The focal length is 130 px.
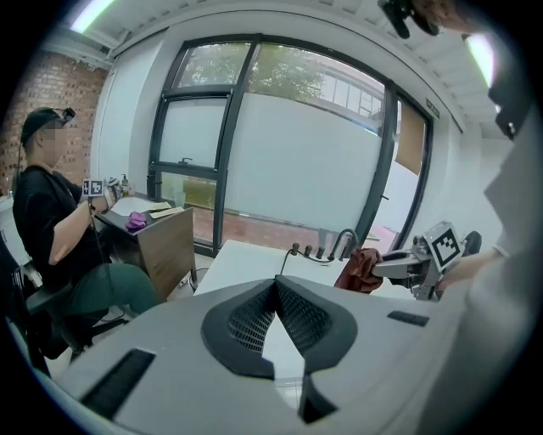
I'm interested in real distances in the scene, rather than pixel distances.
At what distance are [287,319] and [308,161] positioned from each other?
3.894ft

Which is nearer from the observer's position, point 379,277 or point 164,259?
point 379,277

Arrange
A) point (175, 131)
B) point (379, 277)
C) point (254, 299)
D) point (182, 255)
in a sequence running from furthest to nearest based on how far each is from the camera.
point (175, 131), point (182, 255), point (379, 277), point (254, 299)

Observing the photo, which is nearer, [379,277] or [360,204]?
[379,277]

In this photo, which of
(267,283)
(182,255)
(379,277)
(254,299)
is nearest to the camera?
(254,299)

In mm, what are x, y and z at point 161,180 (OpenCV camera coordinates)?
(-1225, -404, 1122)

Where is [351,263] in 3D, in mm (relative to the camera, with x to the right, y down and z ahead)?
(174, 103, 248)

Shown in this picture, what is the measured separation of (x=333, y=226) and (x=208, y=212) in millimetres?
1311

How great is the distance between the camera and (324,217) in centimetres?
125.2

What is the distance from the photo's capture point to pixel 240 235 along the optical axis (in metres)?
1.314

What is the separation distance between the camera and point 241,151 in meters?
1.043

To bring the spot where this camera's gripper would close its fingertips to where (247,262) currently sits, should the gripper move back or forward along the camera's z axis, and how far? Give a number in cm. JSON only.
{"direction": "forward", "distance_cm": 68.6}

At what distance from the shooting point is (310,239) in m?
1.334

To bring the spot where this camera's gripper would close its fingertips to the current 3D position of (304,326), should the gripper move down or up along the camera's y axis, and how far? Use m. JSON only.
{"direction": "down", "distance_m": 0.020}

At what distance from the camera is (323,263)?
33.07 inches

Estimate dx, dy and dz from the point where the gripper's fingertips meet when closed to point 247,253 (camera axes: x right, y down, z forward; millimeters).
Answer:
(-170, 177, 674)

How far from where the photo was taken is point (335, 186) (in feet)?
3.778

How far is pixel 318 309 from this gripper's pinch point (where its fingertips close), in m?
0.053

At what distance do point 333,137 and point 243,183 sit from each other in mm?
938

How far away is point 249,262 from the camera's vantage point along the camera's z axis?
2.615 feet

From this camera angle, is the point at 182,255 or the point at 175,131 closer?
the point at 182,255

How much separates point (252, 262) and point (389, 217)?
167.2 centimetres

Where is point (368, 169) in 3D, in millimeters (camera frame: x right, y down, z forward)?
(983, -491, 1094)

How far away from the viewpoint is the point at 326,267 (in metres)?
0.845

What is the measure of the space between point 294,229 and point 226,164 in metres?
0.901

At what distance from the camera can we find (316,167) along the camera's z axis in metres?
1.094

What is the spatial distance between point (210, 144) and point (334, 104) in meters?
1.202
